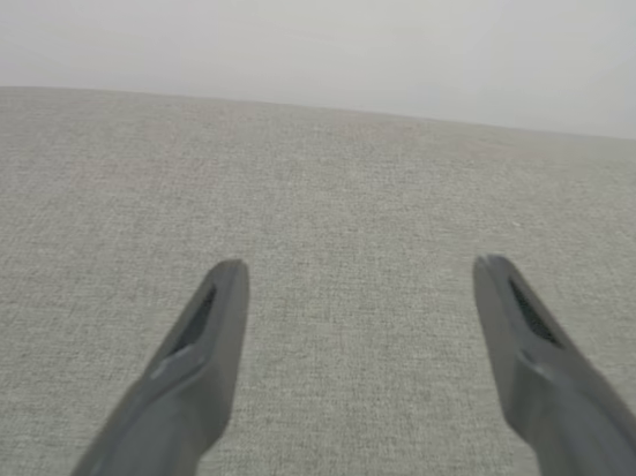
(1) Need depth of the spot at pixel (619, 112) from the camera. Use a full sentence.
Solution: Seen from the camera, the spot at pixel (619, 112) lies at a depth of 65.2 centimetres.
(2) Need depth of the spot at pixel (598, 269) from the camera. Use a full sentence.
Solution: Seen from the camera, the spot at pixel (598, 269) lies at a depth of 29.2 centimetres.
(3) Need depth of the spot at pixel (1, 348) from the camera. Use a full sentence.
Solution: Seen from the camera, the spot at pixel (1, 348) lies at a depth of 24.1 centimetres.
